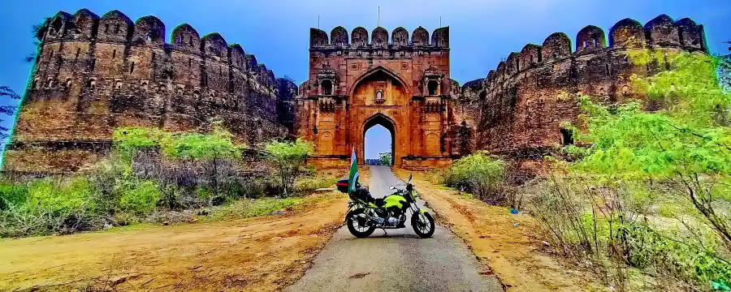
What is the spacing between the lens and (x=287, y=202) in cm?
1048

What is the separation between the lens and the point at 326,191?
13.0 m

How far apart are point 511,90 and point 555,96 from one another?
264 centimetres

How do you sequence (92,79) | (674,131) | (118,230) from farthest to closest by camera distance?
(92,79)
(118,230)
(674,131)

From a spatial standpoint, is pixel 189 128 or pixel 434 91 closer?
pixel 189 128

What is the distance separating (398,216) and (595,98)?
12.6 m

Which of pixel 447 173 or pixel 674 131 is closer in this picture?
pixel 674 131

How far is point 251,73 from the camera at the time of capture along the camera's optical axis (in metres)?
18.8

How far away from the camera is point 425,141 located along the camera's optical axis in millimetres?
20094

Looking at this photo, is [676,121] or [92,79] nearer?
[676,121]

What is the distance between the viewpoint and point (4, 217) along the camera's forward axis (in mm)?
6699

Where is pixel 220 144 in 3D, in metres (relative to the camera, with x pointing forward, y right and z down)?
(11.61, -4.66, -0.04)

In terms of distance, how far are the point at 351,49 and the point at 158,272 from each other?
18092 millimetres

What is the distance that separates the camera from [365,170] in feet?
60.3

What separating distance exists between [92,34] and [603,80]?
20.2 metres

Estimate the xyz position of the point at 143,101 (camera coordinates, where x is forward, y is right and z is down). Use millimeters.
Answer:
(14195, -8734, -1740)

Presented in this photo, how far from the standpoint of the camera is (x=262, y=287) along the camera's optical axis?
3.46 metres

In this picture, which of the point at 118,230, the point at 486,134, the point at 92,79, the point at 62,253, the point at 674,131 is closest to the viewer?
the point at 674,131

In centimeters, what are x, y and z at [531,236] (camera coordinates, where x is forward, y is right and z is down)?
(550, 253, 138)

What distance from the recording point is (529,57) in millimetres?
16766

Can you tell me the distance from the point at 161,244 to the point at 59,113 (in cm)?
1171

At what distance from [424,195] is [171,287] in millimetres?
8350

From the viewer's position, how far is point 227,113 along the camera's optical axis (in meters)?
16.6
